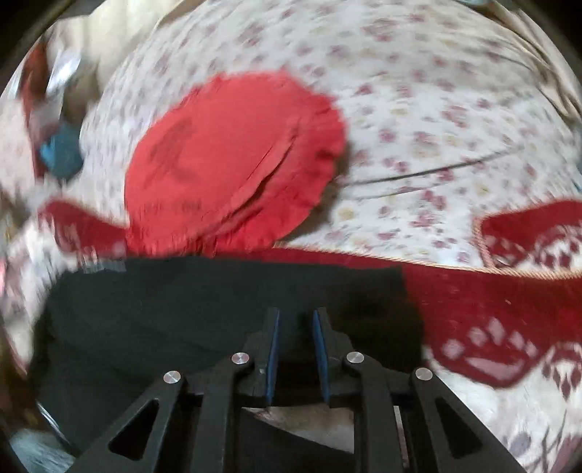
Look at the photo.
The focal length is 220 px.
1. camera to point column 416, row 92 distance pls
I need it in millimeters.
285 mm
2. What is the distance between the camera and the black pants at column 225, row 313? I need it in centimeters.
18.7 cm
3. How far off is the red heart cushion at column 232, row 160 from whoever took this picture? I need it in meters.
0.261 m
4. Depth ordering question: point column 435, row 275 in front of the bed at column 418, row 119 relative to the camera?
Yes
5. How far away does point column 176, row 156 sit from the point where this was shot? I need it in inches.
10.6 in
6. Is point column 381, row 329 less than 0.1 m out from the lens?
No
